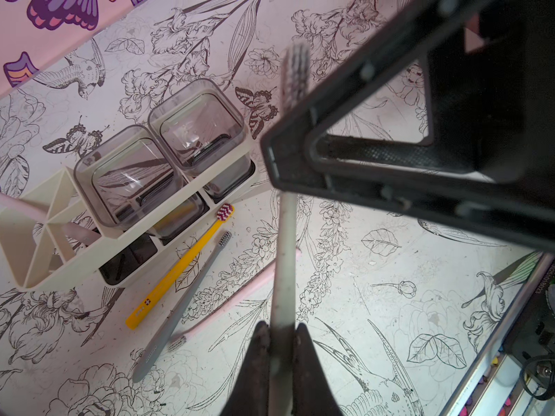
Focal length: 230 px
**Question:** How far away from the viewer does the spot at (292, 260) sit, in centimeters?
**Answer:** 9.0 centimeters

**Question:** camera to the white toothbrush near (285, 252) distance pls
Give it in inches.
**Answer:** 3.5 inches

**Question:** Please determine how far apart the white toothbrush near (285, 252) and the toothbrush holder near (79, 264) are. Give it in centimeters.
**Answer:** 20.3 centimeters

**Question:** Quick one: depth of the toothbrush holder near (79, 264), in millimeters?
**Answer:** 200 millimeters

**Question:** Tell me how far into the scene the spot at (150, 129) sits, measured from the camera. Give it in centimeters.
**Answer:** 22.8 centimeters

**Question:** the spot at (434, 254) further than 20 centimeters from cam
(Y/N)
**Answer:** Y

